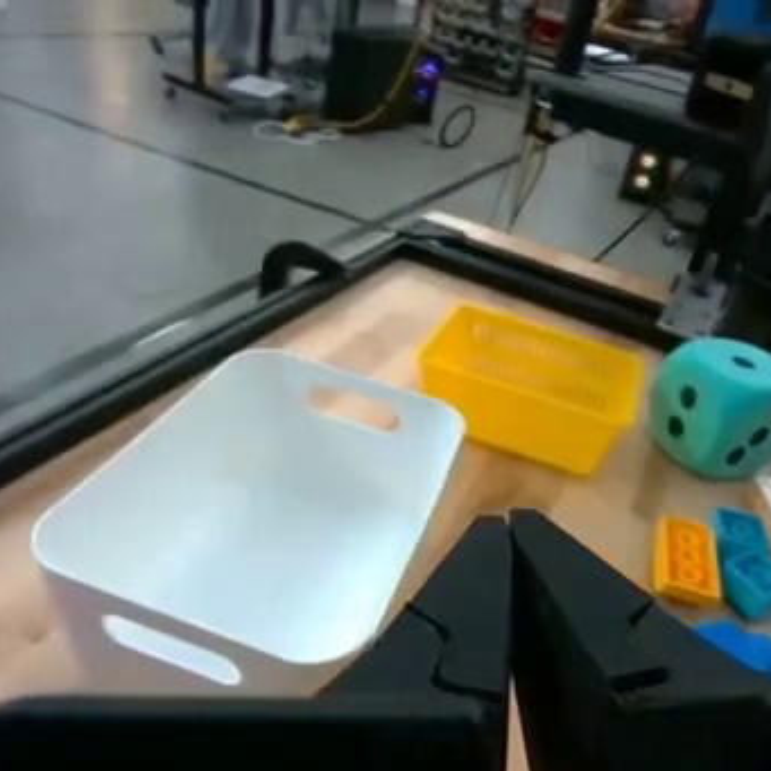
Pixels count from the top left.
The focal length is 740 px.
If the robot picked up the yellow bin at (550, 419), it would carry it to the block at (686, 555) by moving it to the right in the frame.
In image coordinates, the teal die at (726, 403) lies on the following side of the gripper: right.
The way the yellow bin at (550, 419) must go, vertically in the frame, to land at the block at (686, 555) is down.
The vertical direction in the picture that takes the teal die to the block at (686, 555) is down.
